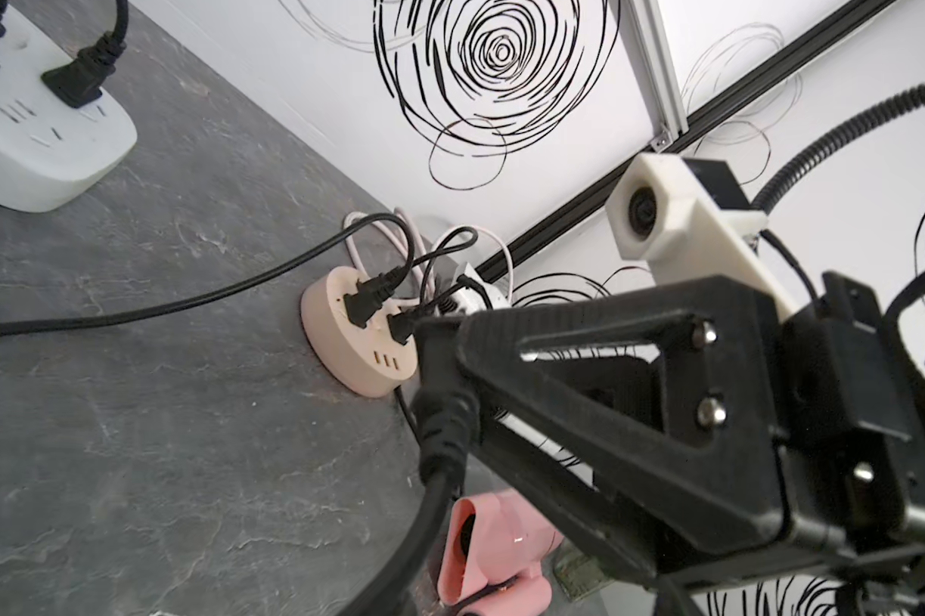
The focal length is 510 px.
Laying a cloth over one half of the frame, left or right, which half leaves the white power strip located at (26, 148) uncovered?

Right.

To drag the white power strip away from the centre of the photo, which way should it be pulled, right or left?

Left.

